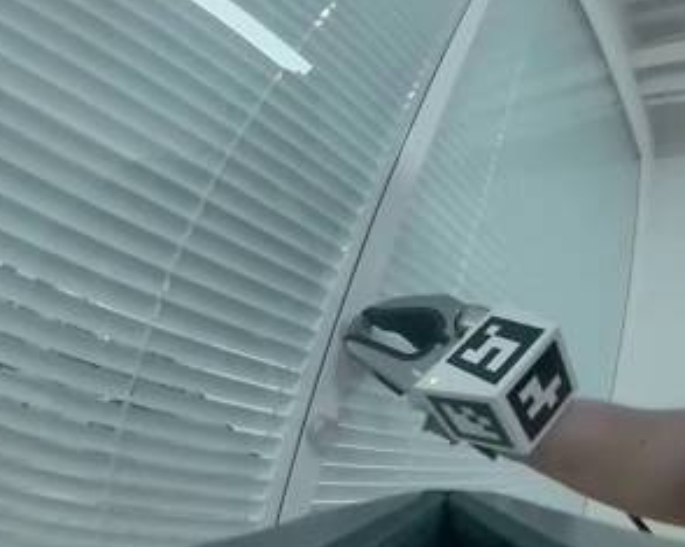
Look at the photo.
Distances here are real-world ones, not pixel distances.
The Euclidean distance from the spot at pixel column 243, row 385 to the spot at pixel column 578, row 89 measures 94 cm.
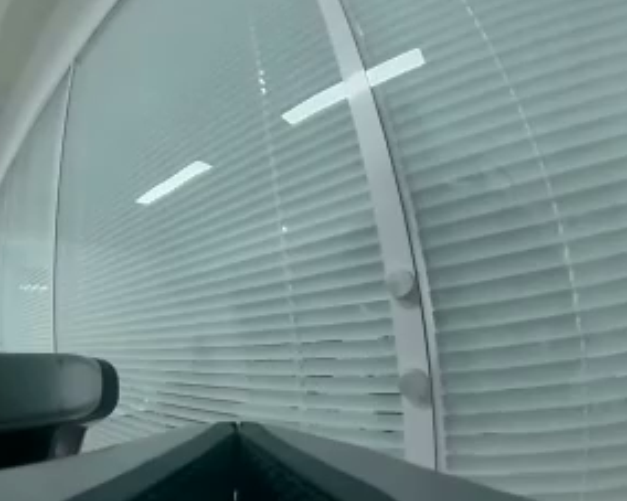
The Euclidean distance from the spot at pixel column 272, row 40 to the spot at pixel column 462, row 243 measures 44 cm.
